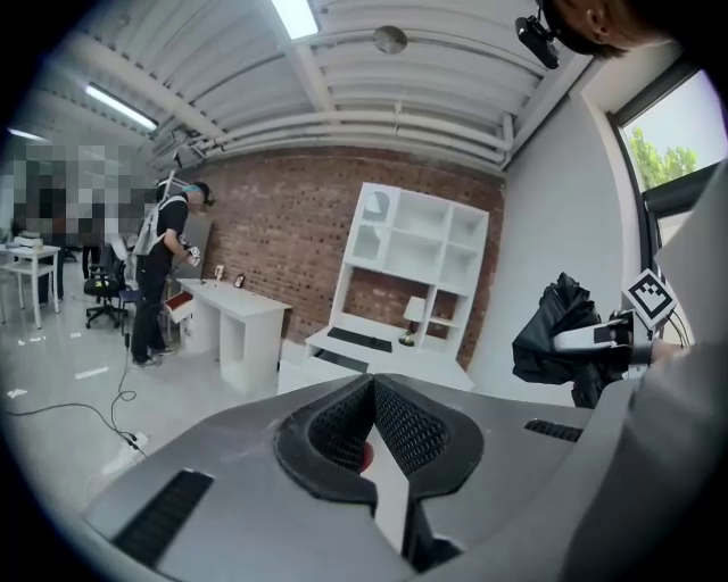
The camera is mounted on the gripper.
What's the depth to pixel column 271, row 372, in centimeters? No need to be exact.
Somewhere near 153 cm.
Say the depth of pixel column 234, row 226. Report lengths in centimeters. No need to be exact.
Roughly 180 cm from the viewpoint.
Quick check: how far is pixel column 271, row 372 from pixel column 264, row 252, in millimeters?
That's roughly 1280 mm.
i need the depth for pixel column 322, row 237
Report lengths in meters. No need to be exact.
1.62 m from the camera.
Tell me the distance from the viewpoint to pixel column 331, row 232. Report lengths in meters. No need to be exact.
I'd say 1.61 m.
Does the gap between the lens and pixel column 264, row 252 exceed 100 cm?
Yes.
